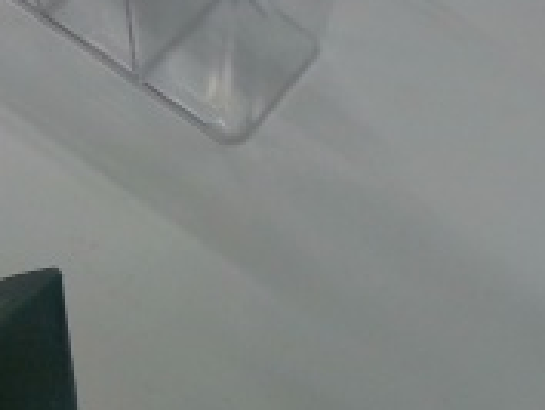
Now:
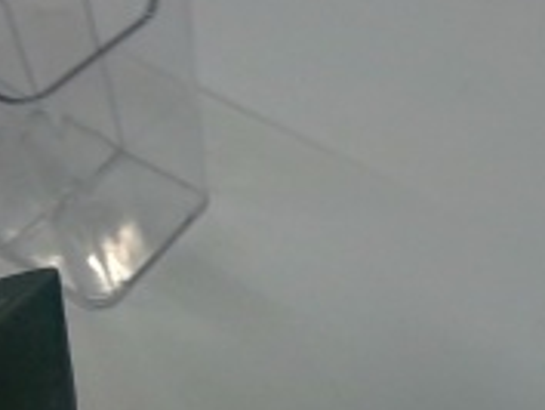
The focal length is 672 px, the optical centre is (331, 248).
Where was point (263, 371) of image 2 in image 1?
out of view
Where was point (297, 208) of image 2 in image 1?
[203, 241]
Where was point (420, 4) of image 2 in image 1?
out of view
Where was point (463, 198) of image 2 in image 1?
[387, 235]
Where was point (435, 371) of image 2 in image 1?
out of view
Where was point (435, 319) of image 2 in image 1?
[342, 385]
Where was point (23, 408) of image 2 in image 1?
on the gripper
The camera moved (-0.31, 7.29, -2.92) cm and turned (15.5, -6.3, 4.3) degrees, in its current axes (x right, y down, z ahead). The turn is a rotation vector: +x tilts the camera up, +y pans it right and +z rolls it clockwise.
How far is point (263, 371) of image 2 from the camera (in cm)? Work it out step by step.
In image 1: out of view, so can't triangulate
Estimated depth ≈ 20.3 cm
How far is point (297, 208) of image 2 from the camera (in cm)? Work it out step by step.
In image 1: (203, 241)
Lens distortion: small
With the camera's turn undone = (203, 241) rotated by (-15.5, 6.3, -4.3) degrees = (282, 433)
Shift in y = 433 − 208 = 225 px
Pixels from centre = 433 − 248 = 185 px
Depth = (focal length × move down − pixels from centre × move ahead) / shift = (672 × 7.29 − 185 × (-2.92)) / 225 = (4898.88 − (-540.2)) / 225 = 5439.08 / 225 = 24.2 cm
